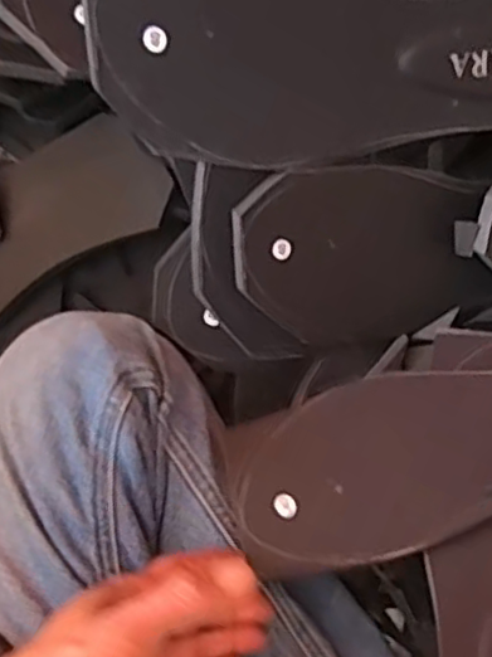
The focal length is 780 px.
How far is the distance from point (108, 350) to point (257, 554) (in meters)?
0.131

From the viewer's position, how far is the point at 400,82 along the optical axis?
418 mm

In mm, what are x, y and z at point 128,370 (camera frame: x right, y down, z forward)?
(-59, 22, 404)

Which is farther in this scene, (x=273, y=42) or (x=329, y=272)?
(x=329, y=272)

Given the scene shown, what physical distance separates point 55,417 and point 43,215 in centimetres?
16.1

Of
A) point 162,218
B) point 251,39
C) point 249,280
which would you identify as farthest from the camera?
point 162,218

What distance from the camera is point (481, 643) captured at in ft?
1.218

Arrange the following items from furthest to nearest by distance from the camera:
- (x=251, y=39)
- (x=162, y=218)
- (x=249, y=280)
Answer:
(x=162, y=218) → (x=249, y=280) → (x=251, y=39)

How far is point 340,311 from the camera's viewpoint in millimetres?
459

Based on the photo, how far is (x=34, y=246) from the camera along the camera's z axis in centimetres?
50.6

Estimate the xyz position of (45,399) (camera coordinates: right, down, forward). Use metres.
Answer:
(-0.100, 0.036, 0.400)

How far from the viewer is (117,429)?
39.4 centimetres

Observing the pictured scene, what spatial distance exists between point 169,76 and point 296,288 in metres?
0.130

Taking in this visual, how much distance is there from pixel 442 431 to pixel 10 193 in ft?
0.991

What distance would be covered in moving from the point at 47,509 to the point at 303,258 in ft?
0.619

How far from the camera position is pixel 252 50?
1.290 feet

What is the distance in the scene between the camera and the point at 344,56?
0.406 metres

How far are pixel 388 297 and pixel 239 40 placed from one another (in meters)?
0.166

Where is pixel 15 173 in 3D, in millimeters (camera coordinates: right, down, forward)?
(-143, -96, 512)

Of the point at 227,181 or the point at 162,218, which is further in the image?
the point at 162,218

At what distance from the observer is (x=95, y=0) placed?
36.9 cm

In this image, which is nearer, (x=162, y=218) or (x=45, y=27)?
(x=45, y=27)

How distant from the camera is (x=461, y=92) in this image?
0.427 m
